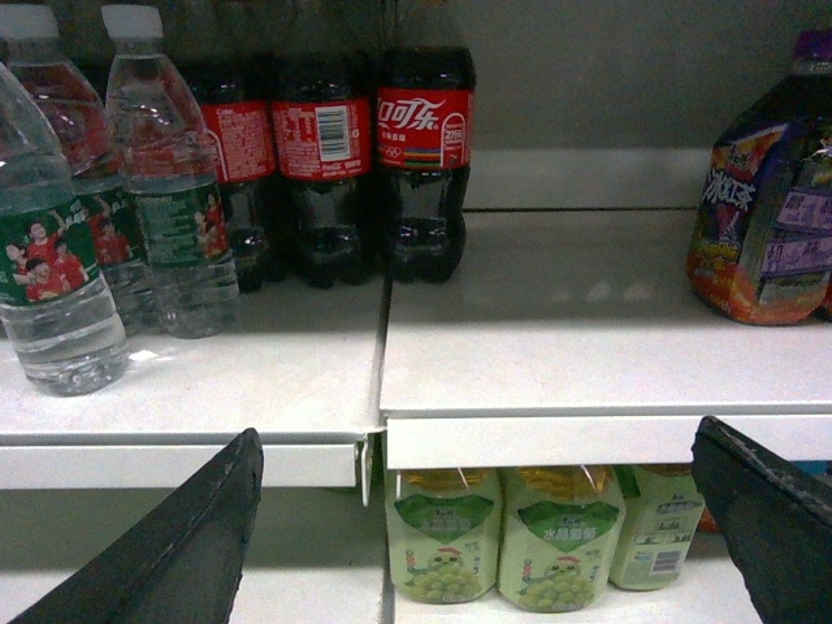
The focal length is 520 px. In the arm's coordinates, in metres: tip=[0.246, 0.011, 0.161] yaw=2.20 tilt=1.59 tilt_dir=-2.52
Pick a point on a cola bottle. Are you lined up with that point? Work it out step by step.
Cola bottle: at (429, 77)
Spot straight below the gripper: below the image
Gap right in the image ≈ -0.011 m
Gap up in the image ≈ 0.357 m
Image right, in the arm's axes = (cos(yaw), sin(yaw)) = (cos(2.20), sin(2.20)) = (-0.589, 0.808)
Image up, in the arm's axes = (-sin(yaw), cos(yaw)) = (-0.808, -0.589)
Move = gap right × image right + gap up × image up = -0.011 × (-0.589, 0.808) + 0.357 × (-0.808, -0.589) = (-0.282, -0.219) m
Target = tip + move = (0.246, 0.011) + (-0.282, -0.219) = (-0.036, -0.208) m
Distance to move = √((-0.282)² + (-0.219)²) = 0.357 m
Lined up (within 0.02 m)? 0.357 ≥ 0.02, so no
